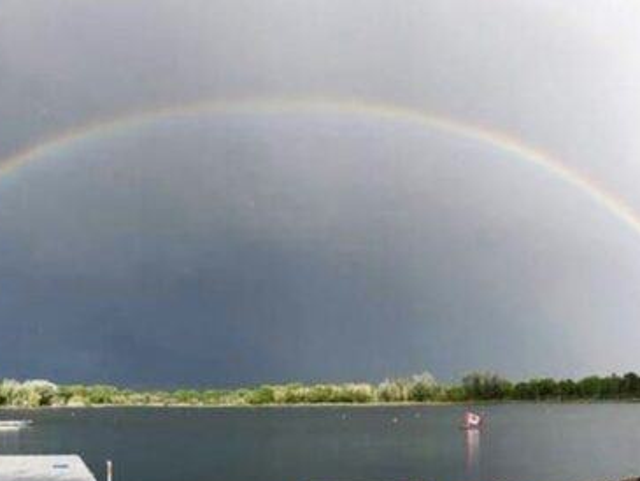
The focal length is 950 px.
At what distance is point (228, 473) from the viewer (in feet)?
180

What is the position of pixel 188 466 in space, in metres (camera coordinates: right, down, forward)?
(-8.45, 14.38, 60.52)

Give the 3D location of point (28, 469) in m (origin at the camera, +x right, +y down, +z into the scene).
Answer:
(-10.17, 7.99, 32.54)

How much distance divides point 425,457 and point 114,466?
2386 centimetres

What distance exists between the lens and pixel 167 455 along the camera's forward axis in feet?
240

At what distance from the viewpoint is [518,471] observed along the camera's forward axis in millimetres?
57047

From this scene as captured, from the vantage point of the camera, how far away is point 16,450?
2904 inches

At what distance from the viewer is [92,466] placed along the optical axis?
194 ft

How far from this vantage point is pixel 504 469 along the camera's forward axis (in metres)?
58.7

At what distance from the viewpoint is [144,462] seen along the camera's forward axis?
64388 mm

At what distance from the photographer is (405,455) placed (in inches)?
2928

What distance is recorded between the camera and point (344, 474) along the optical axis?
55698 millimetres

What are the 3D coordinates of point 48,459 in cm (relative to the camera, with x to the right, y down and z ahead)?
(-1075, 863, 3689)
